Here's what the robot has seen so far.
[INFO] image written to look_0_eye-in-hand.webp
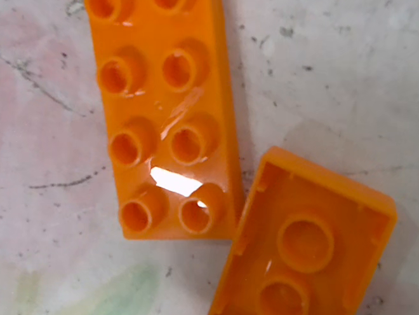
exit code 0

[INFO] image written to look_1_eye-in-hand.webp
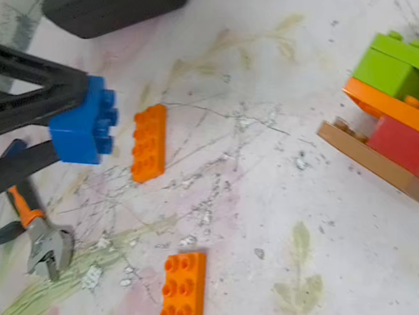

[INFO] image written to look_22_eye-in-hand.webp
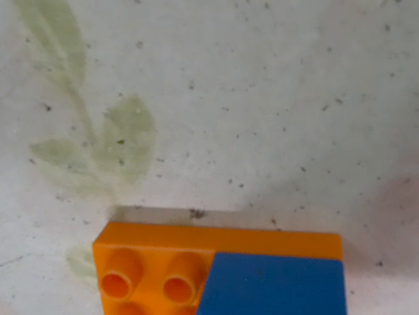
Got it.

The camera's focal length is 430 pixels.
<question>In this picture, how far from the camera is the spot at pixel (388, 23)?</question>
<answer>0.086 m</answer>
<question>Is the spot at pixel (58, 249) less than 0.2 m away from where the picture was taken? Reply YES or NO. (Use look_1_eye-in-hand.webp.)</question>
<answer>NO</answer>
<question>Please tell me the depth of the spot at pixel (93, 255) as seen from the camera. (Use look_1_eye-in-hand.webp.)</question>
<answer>0.418 m</answer>
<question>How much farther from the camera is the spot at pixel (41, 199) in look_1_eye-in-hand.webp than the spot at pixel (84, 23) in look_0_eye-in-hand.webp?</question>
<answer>0.393 m</answer>
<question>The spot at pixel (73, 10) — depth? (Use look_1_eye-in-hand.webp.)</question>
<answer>0.479 m</answer>
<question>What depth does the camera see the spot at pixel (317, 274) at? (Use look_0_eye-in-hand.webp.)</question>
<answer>0.099 m</answer>
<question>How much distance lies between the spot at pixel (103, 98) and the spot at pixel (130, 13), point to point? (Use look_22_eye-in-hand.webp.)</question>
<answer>0.021 m</answer>
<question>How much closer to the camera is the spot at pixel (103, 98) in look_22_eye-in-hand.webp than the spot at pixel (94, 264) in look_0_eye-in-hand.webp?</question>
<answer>0.028 m</answer>
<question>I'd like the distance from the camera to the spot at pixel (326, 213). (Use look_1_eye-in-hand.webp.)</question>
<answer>0.267 m</answer>
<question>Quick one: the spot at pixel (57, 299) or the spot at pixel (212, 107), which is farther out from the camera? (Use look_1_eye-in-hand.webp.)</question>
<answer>the spot at pixel (57, 299)</answer>
